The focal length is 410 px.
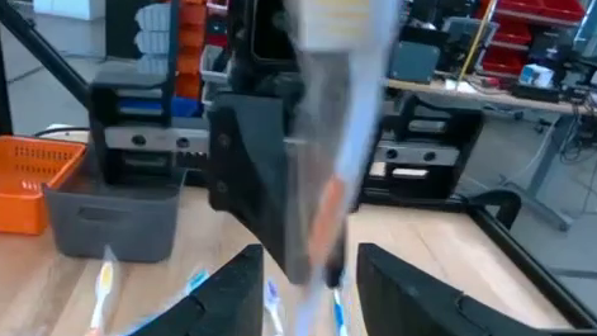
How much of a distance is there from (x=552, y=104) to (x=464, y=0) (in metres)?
2.744

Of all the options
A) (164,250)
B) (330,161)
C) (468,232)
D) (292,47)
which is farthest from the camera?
(468,232)

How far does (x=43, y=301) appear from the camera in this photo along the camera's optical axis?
0.354 meters

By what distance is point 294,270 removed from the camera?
0.444 ft

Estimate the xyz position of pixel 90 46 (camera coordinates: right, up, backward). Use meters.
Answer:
(-2.172, 1.269, -4.192)

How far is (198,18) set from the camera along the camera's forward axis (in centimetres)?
233.7

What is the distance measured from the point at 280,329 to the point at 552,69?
9.067ft

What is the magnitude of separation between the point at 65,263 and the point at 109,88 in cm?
30.8

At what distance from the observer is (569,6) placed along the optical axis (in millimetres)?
4368

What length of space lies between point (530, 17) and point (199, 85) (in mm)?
3645

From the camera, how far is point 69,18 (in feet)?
15.228

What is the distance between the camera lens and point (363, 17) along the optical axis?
89 mm

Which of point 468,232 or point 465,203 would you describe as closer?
point 468,232

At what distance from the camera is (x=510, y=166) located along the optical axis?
11.621 ft

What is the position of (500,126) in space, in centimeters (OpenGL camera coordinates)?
(223.9, 45.9, -475.7)

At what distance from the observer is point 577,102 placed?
2.388 metres

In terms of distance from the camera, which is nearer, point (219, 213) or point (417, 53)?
point (219, 213)

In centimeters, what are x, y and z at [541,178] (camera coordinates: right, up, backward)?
(165.0, -7.4, -289.5)

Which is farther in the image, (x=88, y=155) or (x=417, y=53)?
(x=417, y=53)

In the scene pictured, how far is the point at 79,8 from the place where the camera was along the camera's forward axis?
458.4 centimetres

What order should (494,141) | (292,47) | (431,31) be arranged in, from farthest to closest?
(494,141) > (431,31) > (292,47)

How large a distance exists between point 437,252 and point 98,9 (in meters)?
5.118

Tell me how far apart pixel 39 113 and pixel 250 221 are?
3.150m
